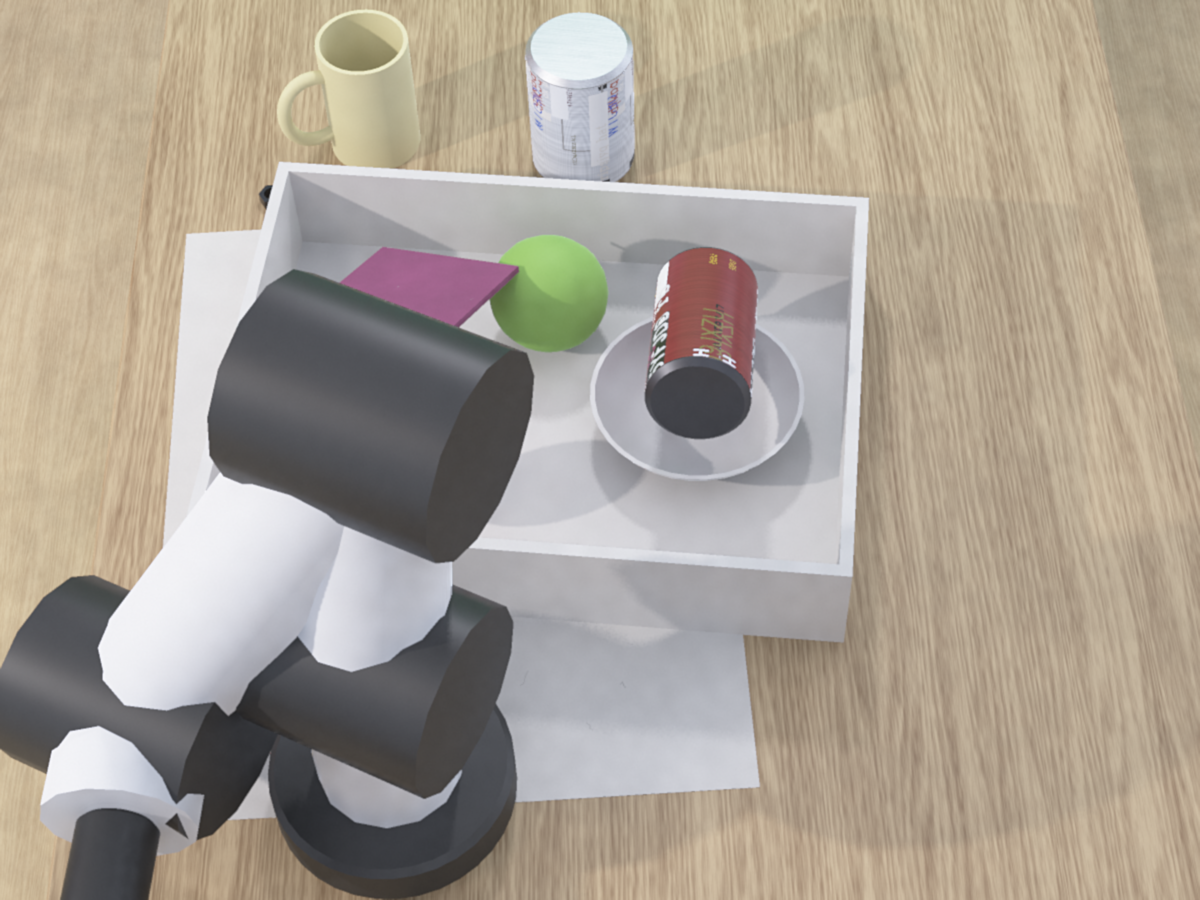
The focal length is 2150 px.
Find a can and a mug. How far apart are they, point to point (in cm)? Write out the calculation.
Can: at (702, 344), depth ≈ 131.4 cm
Mug: at (363, 99), depth ≈ 150.4 cm
Gap in the image plane ≈ 29.0 cm
Depth gap = 150.4 - 131.4 = 19.0 cm
Total distance = √(gap in the image plane² + depth gap²) = √(29.0² + 19.0²) = 34.7 cm
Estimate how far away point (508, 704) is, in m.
1.303
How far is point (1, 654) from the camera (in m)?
2.165
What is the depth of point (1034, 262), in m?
1.498
